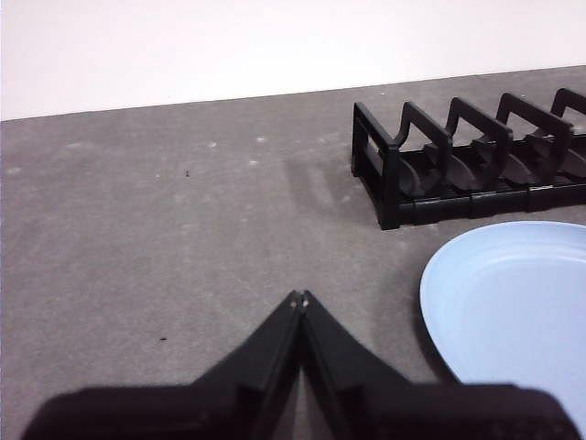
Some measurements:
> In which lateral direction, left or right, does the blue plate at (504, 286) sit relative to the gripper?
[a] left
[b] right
[b]
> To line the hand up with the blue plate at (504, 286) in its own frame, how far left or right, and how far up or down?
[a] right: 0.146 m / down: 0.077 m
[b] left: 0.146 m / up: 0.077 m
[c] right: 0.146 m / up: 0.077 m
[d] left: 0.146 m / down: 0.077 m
[a]
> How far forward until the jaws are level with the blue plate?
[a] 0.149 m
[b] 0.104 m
[a]
